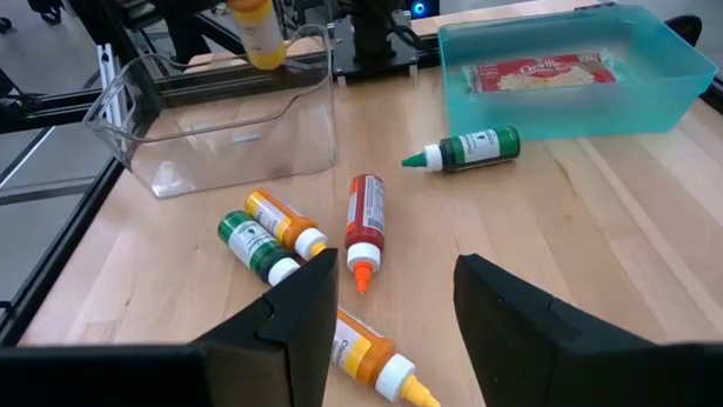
Prompt: the depth at pixel 73,72?
(A) 1.78 m
(B) 2.88 m
(C) 1.10 m
(D) 0.68 m
Response: B

Prompt: What depth does the camera see pixel 590,41 at?
(A) 0.51 m
(B) 1.61 m
(C) 0.91 m
Response: A

Prompt: what depth is pixel 64,45 at
(A) 3.35 m
(B) 1.82 m
Response: A

Prompt: What distance separates pixel 179,12 from the camera?
(A) 0.31 m
(B) 1.41 m
(C) 3.01 m
(D) 0.66 m
Response: A

Prompt: Camera distance of pixel 408,235?
(A) 0.54 m
(B) 0.36 m
(C) 0.24 m
Response: B

